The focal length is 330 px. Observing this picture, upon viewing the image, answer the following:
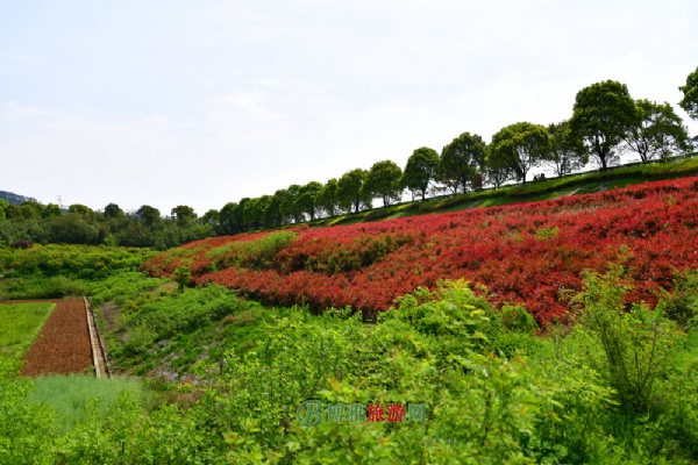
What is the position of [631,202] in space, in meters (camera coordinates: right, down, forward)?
(11.19, -1.18, 13.06)

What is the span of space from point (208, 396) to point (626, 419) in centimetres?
545

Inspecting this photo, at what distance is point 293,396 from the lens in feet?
13.9

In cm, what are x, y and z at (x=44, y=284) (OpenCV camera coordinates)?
(-2992, 509, 3241)

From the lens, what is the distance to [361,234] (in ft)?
67.4

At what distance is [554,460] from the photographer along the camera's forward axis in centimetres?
342

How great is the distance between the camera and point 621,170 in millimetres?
23938

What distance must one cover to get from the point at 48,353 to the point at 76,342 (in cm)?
153

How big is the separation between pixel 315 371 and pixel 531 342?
5.24m

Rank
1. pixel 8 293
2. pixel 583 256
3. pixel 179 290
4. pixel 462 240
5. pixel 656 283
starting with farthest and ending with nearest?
pixel 8 293 → pixel 179 290 → pixel 462 240 → pixel 583 256 → pixel 656 283

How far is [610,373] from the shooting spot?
4.48m

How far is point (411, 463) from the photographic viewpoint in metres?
2.23

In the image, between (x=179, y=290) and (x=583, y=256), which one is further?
(x=179, y=290)

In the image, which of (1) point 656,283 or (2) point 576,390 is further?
(1) point 656,283

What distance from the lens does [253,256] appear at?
2362 centimetres

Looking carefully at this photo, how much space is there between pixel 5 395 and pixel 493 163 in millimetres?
38325

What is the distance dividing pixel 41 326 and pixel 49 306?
7069 mm

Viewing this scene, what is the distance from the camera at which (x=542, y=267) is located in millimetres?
9891

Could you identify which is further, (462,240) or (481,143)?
(481,143)

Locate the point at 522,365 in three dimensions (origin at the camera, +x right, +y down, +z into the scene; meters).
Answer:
(1.43, 1.09, 2.70)

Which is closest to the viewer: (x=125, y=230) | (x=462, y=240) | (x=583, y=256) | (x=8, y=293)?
(x=583, y=256)

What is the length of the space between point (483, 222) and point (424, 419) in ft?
48.1

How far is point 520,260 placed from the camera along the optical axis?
34.9 feet
